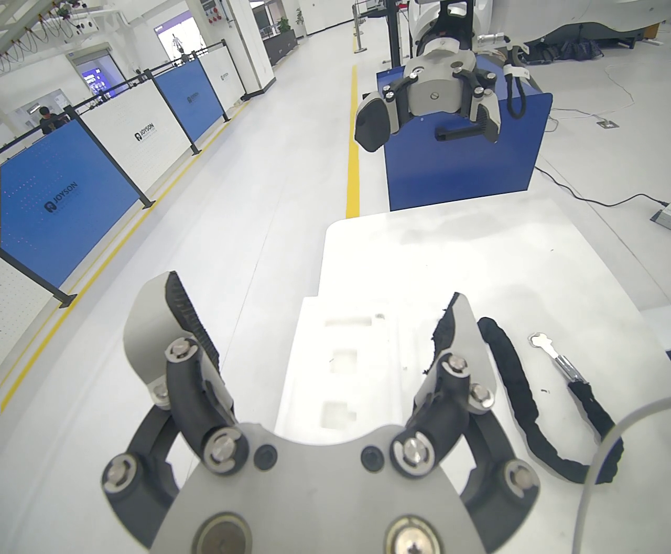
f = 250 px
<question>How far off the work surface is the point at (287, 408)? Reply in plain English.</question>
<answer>The point at (287, 408) is 0.04 m above the work surface.</answer>
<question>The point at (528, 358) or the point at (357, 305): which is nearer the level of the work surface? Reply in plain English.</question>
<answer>The one that's lower is the point at (528, 358).</answer>
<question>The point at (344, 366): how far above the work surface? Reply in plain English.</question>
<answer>Relative to the work surface, the height of the point at (344, 366) is 0.03 m.</answer>
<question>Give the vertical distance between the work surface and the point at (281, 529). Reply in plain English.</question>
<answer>The point at (281, 529) is 0.39 m above the work surface.</answer>
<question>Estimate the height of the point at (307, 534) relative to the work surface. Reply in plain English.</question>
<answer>The point at (307, 534) is 0.39 m above the work surface.</answer>
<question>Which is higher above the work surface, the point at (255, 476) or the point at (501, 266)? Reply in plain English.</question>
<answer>The one that's higher is the point at (255, 476).</answer>
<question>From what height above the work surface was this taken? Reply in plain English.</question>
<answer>The lens's height over the work surface is 0.46 m.</answer>
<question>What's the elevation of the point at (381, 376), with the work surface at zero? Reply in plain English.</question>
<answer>Measured up from the work surface, the point at (381, 376) is at 0.03 m.</answer>
